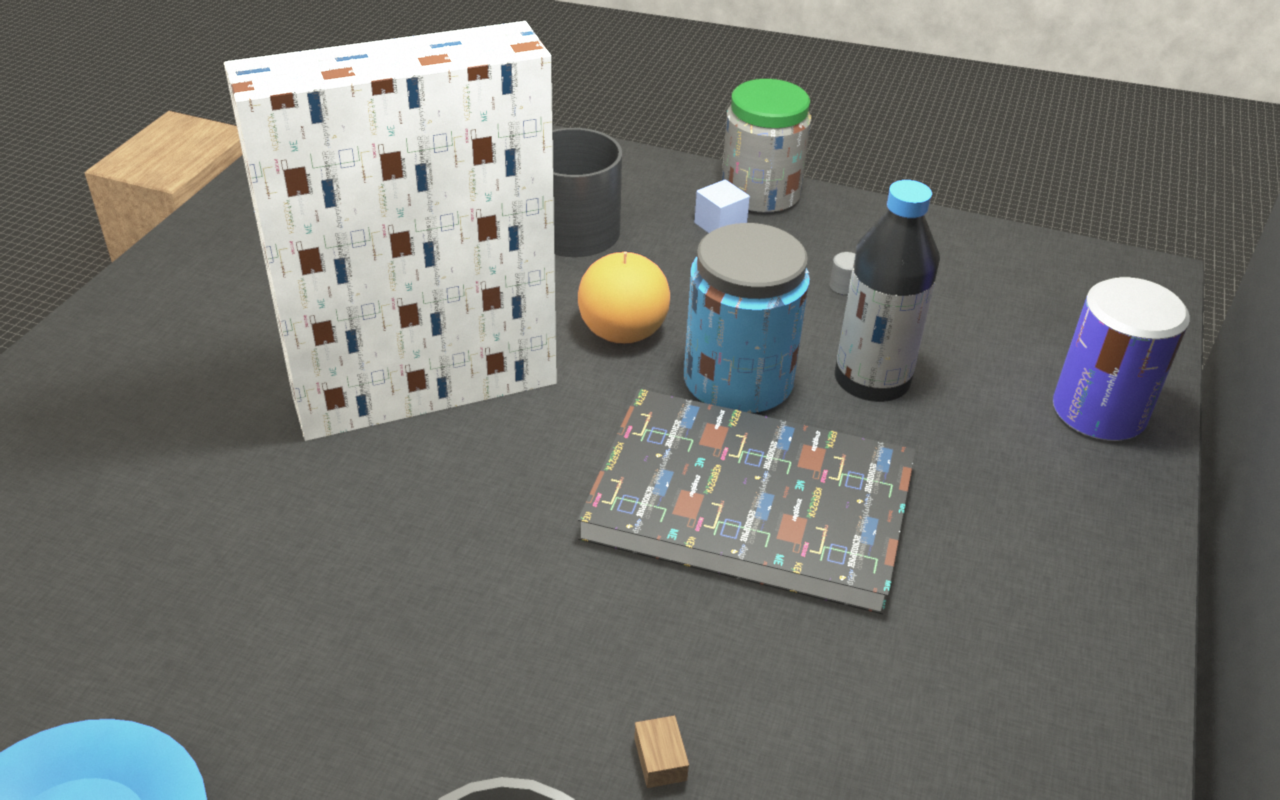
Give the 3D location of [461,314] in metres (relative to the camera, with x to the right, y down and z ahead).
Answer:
(-0.133, -0.064, 0.915)

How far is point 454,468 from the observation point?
92.0 centimetres

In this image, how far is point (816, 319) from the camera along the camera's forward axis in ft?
3.517

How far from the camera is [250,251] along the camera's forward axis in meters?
1.122

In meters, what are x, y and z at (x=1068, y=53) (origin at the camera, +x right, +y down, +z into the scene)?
(1.218, -0.985, 3.494)

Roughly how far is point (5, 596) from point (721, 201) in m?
0.675

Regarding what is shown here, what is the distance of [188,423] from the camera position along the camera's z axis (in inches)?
37.30

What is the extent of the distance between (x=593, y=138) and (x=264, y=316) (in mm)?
338

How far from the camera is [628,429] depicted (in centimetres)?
92.8

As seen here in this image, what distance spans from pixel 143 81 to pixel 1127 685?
319.8cm

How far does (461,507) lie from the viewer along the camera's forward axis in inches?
35.04

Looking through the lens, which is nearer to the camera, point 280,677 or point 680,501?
point 280,677

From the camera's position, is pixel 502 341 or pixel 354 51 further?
pixel 502 341

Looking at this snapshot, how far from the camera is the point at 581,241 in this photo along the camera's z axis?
1121 millimetres

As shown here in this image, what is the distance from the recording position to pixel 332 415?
930 mm

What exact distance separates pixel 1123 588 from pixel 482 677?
0.443 metres

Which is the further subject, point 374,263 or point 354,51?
point 374,263
